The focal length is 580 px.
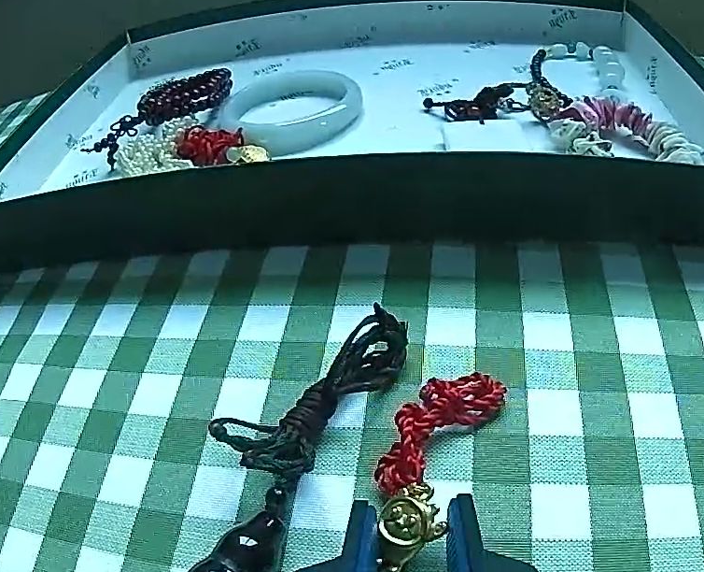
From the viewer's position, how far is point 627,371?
144mm

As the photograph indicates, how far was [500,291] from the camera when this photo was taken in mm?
171

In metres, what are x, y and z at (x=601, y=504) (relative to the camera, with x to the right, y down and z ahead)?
(0.058, 0.050, 0.117)

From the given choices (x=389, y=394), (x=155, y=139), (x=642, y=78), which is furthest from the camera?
(x=642, y=78)

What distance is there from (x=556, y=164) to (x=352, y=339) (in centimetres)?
8.1

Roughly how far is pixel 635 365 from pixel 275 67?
0.881 feet

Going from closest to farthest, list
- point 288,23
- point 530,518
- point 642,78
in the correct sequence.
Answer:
point 530,518
point 642,78
point 288,23

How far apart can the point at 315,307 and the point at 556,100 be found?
0.158 m

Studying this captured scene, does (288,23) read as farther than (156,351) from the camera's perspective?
Yes

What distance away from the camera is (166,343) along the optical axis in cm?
17.4

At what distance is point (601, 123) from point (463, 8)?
141 millimetres

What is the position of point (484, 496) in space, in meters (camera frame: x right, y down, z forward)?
(0.030, 0.049, 0.124)

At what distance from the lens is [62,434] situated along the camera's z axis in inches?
6.03

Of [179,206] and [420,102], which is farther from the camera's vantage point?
[420,102]

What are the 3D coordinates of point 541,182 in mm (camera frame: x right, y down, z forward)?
(58, -33, 170)

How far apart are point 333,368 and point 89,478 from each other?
7.6 cm

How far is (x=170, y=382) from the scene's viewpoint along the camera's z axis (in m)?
0.162

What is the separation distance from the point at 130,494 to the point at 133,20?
61.7cm

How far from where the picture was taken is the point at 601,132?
23.3 centimetres

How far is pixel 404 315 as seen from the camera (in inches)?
6.64

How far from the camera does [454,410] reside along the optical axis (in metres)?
0.137

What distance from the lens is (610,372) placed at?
145mm

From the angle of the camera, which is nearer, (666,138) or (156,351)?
(156,351)
